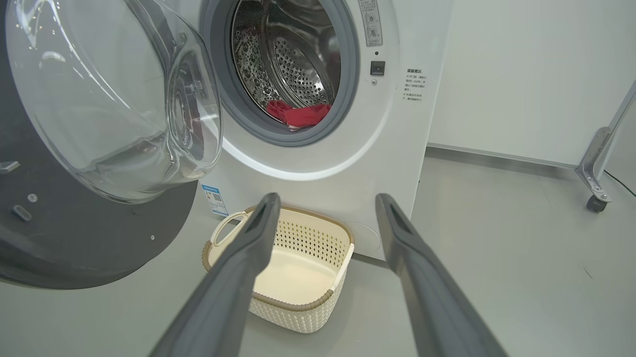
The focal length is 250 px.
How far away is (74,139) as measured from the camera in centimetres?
21.1

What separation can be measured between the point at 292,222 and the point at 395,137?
1.058ft

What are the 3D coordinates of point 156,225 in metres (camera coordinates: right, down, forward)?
(-0.224, 0.041, 0.339)

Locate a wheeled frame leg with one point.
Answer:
[594,168]

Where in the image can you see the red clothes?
(297, 114)

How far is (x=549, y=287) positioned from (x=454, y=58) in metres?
0.713

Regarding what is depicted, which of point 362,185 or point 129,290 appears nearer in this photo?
point 362,185

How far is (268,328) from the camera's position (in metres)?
0.504

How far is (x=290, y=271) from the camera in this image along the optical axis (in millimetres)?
609

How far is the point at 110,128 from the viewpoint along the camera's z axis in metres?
0.226

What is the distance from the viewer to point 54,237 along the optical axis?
0.200m

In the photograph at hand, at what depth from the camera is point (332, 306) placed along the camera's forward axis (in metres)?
0.472

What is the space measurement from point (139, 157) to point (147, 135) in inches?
1.01

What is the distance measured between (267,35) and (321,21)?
17.0 centimetres

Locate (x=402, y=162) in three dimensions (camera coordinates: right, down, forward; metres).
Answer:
(0.150, -0.060, 0.429)

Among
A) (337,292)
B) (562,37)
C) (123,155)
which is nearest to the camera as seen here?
(123,155)

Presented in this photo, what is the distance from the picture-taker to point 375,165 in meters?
0.450

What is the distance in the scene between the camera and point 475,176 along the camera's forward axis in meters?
0.930

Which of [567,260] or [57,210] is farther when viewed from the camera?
[567,260]

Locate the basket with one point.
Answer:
(297,302)
